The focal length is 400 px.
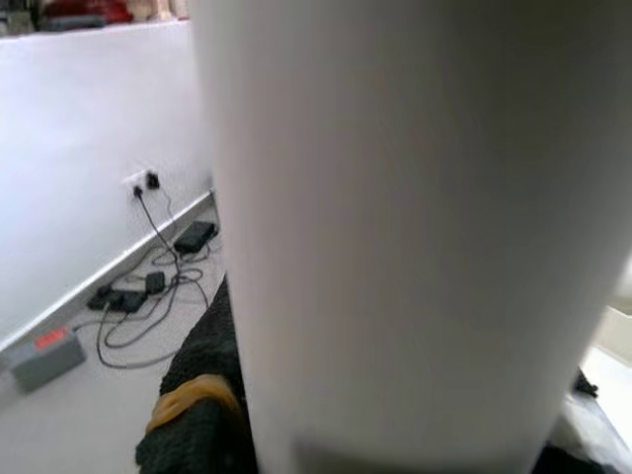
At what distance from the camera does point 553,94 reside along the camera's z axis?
4.3 cm

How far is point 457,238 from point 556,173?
0.48 inches

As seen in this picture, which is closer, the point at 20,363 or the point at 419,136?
the point at 419,136

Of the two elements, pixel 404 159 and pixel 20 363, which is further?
pixel 20 363

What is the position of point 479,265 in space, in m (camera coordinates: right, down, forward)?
(0.019, 0.004, 0.047)

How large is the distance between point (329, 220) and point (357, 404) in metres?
0.025

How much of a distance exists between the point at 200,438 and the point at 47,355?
1.245m

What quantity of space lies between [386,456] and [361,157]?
0.046m

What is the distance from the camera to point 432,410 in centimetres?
5.3

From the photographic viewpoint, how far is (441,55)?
0.137 ft

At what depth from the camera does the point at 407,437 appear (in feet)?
0.176

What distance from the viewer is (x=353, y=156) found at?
1.78 inches

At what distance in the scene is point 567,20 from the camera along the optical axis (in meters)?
0.041

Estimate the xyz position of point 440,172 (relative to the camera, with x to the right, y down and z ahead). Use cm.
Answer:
(1.4, -0.7, 4.4)

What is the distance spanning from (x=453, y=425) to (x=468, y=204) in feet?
0.099

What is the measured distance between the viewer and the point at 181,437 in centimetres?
6.2

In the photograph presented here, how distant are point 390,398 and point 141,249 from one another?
1.567 metres

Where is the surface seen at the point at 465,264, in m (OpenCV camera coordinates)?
(0.017, 0.004, 0.047)

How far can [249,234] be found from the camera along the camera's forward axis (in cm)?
5.3

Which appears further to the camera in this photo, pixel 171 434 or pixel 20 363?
pixel 20 363

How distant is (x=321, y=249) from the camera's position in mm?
48
